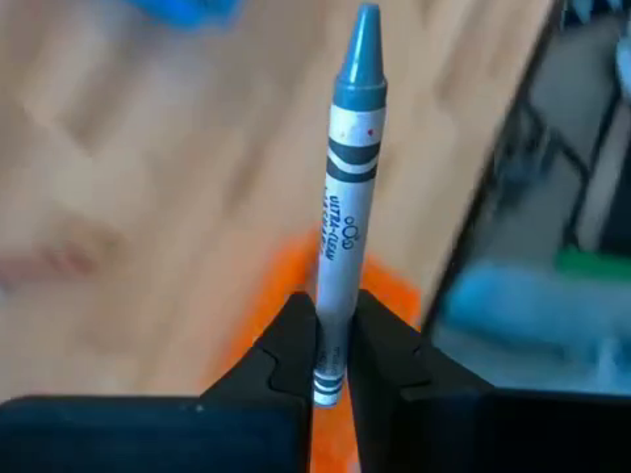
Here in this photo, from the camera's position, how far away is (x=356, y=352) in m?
0.074

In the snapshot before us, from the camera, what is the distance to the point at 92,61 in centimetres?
25.7

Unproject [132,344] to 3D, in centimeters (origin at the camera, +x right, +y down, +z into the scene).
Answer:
(-12.4, 7.3, 27.9)

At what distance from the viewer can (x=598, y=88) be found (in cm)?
55.7

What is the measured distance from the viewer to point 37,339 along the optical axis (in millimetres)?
249

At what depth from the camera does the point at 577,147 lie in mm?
539

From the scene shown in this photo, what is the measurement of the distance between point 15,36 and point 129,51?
0.064 meters

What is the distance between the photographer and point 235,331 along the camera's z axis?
31.8cm

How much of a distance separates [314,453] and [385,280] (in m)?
0.139

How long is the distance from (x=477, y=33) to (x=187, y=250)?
361 mm

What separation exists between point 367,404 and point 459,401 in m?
0.030

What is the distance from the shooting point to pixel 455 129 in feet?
1.406

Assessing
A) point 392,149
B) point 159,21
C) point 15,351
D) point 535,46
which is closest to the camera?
point 15,351

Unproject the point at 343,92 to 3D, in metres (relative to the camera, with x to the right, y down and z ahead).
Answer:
(0.004, -0.022, 0.067)

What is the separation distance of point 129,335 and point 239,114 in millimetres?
174

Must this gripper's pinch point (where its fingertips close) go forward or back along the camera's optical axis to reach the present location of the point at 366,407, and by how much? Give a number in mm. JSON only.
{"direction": "back", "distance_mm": 39}

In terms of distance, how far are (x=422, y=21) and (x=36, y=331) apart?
0.401m

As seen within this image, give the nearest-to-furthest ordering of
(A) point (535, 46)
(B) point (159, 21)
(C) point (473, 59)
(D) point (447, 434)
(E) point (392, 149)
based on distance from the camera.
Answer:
1. (D) point (447, 434)
2. (B) point (159, 21)
3. (E) point (392, 149)
4. (C) point (473, 59)
5. (A) point (535, 46)

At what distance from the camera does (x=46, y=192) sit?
0.814 ft

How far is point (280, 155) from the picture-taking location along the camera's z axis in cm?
33.0

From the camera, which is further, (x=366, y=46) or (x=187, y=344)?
(x=187, y=344)

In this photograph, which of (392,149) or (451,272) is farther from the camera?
(451,272)

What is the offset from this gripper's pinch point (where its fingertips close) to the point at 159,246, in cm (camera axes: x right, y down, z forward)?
(-11.0, -1.3, 17.6)

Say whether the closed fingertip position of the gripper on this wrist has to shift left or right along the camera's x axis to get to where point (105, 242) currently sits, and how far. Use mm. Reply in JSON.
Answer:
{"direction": "left", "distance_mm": 139}

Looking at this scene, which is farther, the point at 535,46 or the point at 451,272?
the point at 535,46

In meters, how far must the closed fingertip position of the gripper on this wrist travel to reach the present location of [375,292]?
0.229

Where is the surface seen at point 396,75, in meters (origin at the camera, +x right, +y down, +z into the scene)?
(0.071, -0.144, 0.386)
